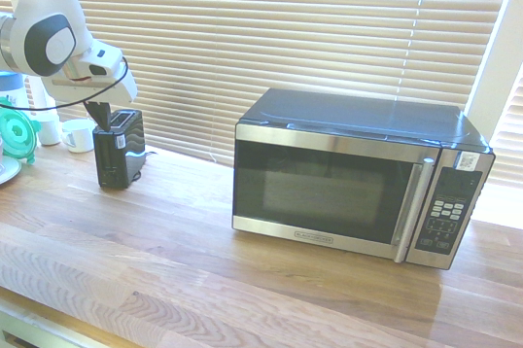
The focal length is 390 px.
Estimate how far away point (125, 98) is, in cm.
78.7
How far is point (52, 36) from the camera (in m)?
0.61
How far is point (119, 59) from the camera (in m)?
0.73
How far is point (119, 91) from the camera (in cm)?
77.7
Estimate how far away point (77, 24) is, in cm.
66.9
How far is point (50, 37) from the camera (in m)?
0.60
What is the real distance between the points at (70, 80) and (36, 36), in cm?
19.5
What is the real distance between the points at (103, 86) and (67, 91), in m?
0.09
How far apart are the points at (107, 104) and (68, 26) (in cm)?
22.0
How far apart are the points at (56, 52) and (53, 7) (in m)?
0.07
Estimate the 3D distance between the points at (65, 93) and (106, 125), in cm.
10.9
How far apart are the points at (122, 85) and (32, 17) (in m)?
0.20
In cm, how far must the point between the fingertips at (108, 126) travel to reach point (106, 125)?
1.9
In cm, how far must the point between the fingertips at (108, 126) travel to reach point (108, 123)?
2.7
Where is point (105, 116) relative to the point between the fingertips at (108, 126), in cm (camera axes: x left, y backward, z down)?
-0.6, 4.5, -1.4
